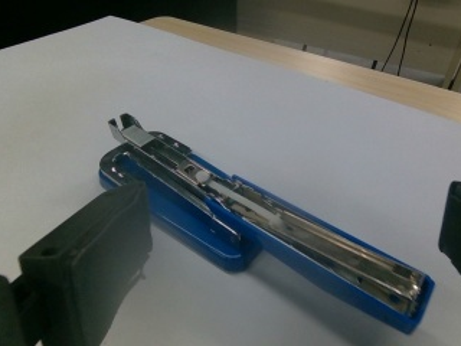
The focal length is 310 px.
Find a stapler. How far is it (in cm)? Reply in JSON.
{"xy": [249, 222], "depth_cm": 15.8}
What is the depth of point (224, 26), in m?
1.194
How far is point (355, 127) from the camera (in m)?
0.269
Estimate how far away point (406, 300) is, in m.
0.120
